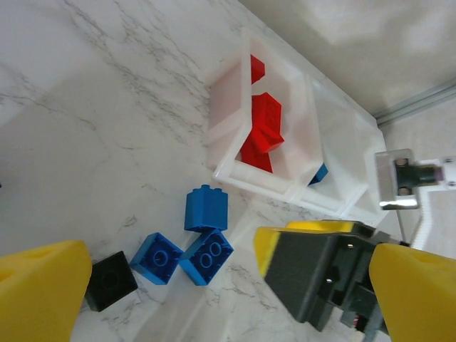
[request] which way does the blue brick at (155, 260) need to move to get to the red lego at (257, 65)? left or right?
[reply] right
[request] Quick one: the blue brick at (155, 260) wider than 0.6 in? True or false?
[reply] true
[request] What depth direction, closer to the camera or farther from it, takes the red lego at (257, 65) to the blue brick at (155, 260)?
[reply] closer
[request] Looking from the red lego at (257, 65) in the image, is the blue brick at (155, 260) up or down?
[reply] down
